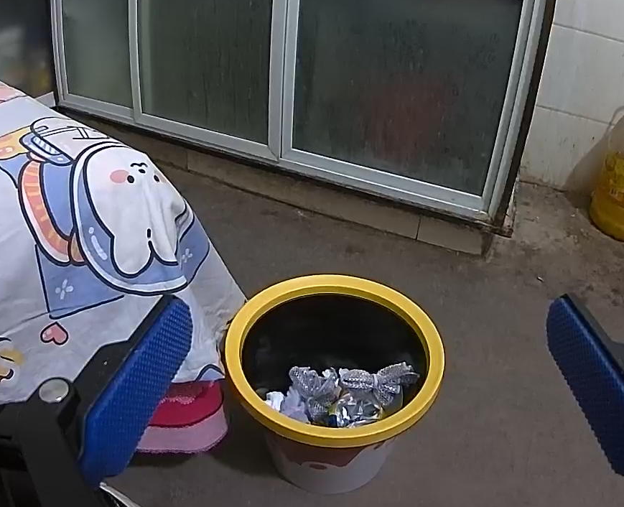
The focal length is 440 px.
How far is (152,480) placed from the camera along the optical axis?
63.7 centimetres

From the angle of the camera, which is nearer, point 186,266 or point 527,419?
point 186,266

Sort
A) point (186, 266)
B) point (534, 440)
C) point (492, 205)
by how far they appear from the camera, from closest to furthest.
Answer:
point (186, 266) < point (534, 440) < point (492, 205)

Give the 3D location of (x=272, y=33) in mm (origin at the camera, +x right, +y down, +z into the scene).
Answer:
(-114, -553, 1026)

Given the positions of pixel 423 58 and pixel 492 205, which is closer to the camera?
pixel 423 58

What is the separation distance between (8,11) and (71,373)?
1663 millimetres

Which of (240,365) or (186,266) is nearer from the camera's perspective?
(186,266)

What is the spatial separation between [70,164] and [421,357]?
46.9cm

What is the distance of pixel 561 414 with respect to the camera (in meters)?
0.722

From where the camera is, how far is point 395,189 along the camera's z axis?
3.637 feet

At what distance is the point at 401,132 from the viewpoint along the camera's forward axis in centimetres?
104.7

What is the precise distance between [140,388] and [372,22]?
1.019 metres

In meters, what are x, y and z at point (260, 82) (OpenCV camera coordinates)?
(-0.149, -0.456, 1.133)

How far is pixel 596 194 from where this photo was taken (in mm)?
1242

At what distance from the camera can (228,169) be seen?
1.368 m

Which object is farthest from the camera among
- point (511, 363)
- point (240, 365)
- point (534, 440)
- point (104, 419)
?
point (511, 363)

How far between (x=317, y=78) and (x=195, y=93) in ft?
1.392

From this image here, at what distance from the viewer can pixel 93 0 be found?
1278 mm

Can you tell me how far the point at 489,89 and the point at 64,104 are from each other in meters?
1.664

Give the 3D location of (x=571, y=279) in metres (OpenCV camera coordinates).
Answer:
(0.687, 0.095, 1.044)

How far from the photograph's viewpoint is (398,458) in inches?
27.12

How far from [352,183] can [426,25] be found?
44.8cm

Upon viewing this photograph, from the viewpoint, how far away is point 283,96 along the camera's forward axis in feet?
3.652
